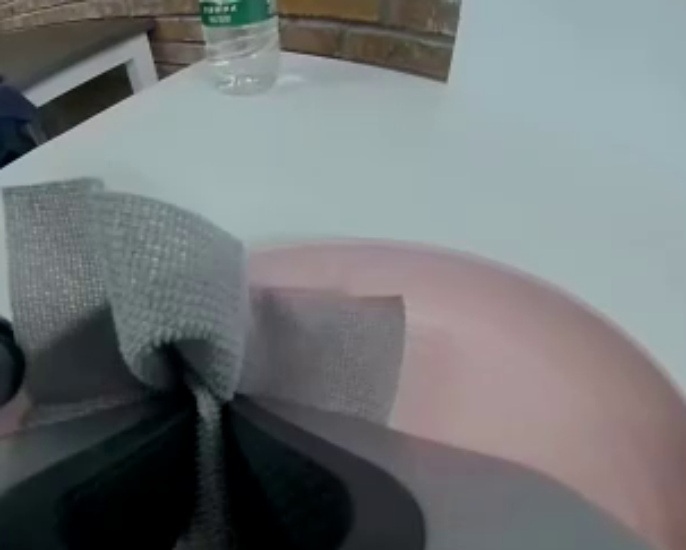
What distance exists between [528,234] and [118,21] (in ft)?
2.98

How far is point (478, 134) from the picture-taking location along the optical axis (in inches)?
9.94

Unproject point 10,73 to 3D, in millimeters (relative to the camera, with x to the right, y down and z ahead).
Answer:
(-619, -396, 376)

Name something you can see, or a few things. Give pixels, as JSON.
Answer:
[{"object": "grey mesh cloth", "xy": [134, 279]}, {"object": "plate", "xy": [553, 365]}]

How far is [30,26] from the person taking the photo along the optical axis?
0.68 meters

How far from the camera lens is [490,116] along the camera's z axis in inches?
10.79

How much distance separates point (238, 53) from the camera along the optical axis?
0.23 meters

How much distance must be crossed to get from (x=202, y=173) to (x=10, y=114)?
0.53 meters

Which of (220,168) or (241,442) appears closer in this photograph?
(241,442)

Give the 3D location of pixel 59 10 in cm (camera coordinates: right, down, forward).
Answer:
(-78.6, -81.1, 59.3)

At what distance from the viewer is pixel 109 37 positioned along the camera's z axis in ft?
1.60

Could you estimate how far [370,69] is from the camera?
12.51 inches

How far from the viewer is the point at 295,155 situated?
0.21 m

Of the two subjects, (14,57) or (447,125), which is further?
(14,57)

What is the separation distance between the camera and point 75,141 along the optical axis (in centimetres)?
20.7

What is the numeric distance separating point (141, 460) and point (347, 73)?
34.2 centimetres

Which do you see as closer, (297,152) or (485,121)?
(297,152)

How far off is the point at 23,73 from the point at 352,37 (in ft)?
2.01
